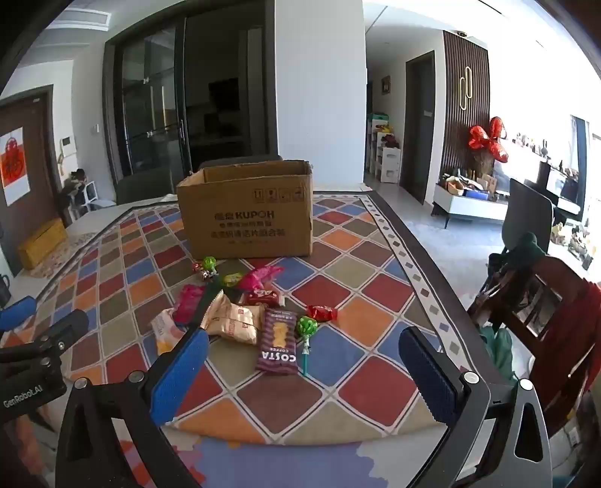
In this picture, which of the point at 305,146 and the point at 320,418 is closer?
the point at 320,418

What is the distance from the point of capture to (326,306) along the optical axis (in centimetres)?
30.1

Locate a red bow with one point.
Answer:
[488, 141]

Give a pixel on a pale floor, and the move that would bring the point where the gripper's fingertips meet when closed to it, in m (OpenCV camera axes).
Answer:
(451, 240), offset (1.418, -0.210, 1.777)

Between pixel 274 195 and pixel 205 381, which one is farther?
pixel 274 195

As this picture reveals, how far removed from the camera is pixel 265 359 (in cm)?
23.3

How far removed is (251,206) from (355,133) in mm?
1329

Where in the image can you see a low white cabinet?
(470, 205)

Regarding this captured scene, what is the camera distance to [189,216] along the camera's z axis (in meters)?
0.358

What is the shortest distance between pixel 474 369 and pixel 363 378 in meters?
0.146

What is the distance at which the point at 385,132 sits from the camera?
326.1cm

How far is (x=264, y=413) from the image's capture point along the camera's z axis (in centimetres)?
18.7

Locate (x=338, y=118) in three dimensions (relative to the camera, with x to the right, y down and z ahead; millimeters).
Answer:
(225, -916, 1308)

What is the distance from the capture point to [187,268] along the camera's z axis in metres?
0.394

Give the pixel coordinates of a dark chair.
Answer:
(530, 214)

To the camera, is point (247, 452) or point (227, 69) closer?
point (247, 452)

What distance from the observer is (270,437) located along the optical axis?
16.5 cm

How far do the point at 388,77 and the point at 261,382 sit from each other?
14.875 ft

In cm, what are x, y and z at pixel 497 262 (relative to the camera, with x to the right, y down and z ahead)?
(51.2, 1.1, 45.3)

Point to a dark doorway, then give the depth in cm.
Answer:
(419, 128), 270.8 cm

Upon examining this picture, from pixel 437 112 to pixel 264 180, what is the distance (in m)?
2.701

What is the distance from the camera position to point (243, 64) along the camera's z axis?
4.070 feet

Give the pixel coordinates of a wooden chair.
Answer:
(545, 300)
